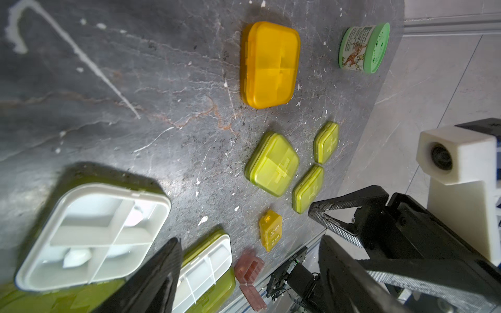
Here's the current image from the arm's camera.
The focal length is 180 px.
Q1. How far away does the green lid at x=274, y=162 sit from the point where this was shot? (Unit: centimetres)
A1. 22.2 cm.

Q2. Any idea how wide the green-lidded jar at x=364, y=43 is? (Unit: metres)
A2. 0.077 m.

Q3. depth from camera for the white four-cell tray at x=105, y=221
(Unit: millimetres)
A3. 114 mm.

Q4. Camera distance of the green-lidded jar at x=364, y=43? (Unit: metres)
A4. 0.263 m.

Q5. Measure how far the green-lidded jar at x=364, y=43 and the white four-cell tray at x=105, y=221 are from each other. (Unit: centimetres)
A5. 36.2 cm.

